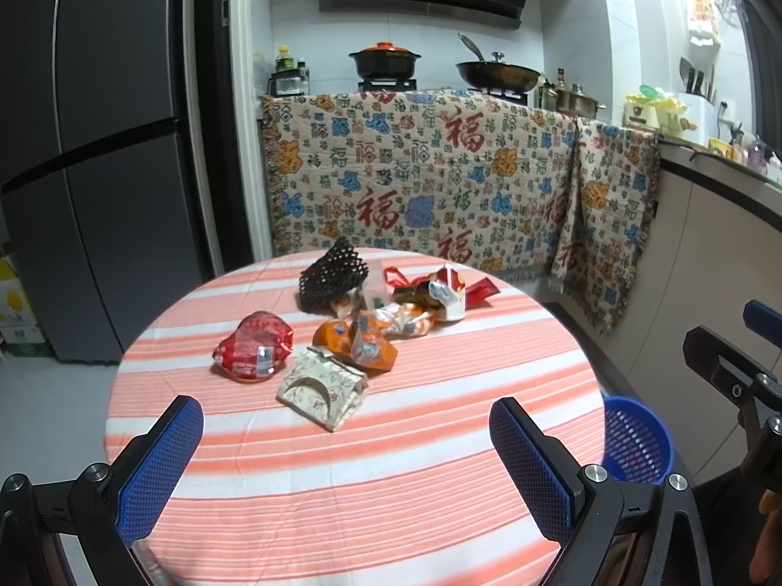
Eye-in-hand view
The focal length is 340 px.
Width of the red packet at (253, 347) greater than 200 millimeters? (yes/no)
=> No
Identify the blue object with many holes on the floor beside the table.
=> It is a plastic basket.
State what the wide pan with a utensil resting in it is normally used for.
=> Frying or stir-frying food
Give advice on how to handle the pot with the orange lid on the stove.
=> Check whether it is hot and hold it level by both side handles when lifting it.
